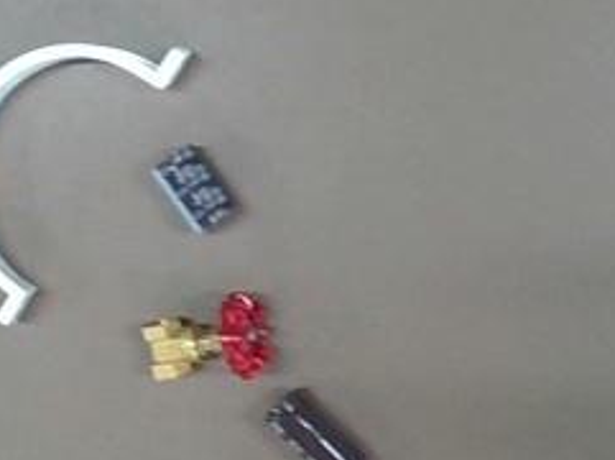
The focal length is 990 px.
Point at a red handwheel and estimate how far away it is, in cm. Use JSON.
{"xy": [243, 318], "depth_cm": 57.6}
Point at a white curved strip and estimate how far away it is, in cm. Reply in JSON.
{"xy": [164, 72], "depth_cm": 57.5}
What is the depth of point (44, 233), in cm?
61.8
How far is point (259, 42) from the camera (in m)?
0.593
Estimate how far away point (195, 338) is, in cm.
60.0
